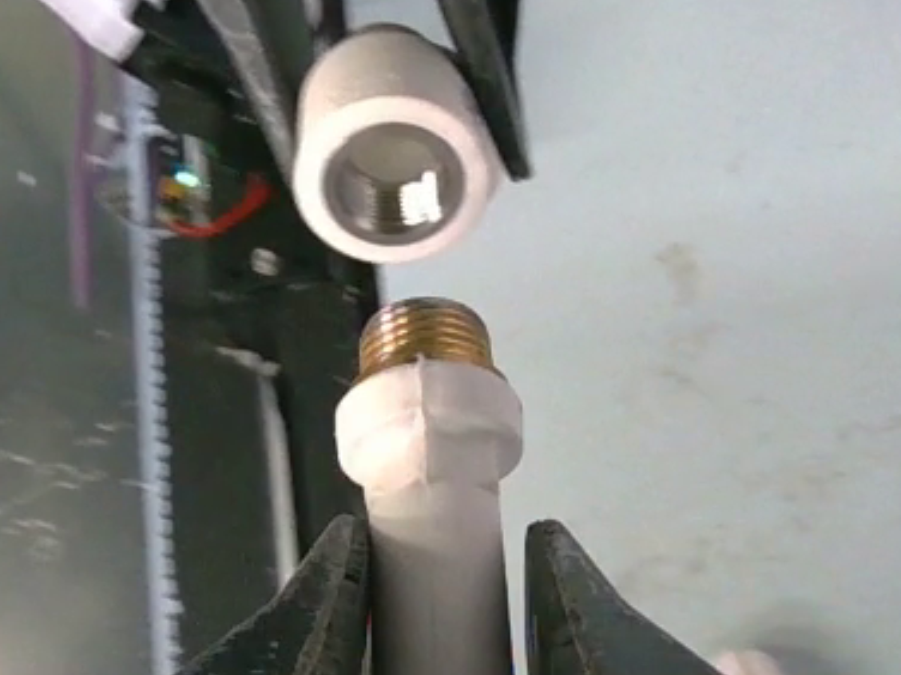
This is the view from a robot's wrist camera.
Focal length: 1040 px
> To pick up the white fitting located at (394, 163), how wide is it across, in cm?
3.9 centimeters
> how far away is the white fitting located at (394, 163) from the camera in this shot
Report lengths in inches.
8.0 inches
